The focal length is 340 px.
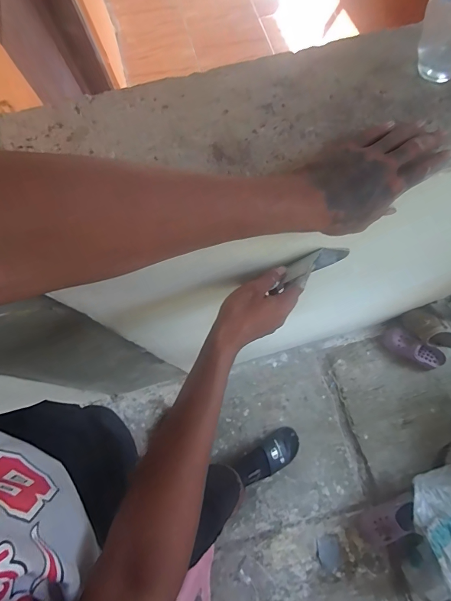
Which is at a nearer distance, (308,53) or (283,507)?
(308,53)

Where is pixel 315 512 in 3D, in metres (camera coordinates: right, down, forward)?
(0.310, 0.718, 1.206)

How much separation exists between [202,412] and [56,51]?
4.371 feet

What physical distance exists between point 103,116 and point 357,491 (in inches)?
52.53

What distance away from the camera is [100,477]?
1.304 ft

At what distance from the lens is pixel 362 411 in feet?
4.19

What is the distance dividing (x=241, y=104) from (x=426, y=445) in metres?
1.34

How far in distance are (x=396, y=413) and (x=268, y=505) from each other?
0.56m

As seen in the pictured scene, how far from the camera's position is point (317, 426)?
1.27m

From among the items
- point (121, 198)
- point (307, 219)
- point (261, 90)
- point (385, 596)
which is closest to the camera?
point (121, 198)

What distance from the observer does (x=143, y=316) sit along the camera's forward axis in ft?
1.80

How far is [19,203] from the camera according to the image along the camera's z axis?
0.17 meters

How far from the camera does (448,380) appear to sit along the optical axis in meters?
1.30

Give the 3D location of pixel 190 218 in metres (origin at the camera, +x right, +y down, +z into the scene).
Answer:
(-0.024, -0.058, 0.238)

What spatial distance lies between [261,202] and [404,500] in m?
1.26

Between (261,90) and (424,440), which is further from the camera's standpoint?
(424,440)

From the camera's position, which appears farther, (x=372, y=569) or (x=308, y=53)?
(x=372, y=569)

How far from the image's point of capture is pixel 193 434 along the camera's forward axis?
0.37 m

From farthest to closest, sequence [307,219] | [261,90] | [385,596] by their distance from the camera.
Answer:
[385,596]
[261,90]
[307,219]

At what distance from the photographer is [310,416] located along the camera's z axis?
1287mm

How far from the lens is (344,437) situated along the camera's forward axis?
1.26 meters

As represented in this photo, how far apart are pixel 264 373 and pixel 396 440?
52.6cm

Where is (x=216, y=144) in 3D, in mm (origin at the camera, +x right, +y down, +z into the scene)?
(-10, -177, 380)
